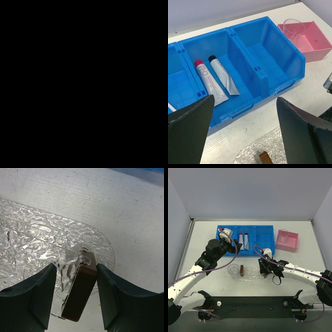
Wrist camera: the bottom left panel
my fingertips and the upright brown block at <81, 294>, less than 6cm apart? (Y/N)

Y

